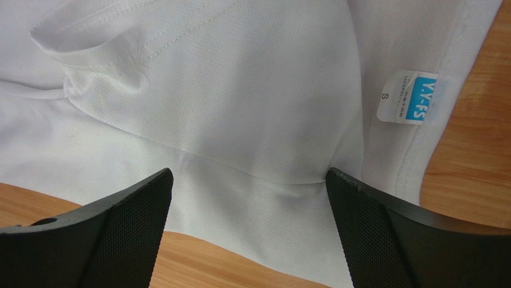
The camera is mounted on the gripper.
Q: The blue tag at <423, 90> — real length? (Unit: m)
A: 0.021 m.
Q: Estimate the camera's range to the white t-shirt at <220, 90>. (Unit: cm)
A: 14.7 cm.
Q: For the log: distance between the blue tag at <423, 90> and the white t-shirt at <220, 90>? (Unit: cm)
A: 10.5 cm.
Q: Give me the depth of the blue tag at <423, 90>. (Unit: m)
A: 0.126 m.
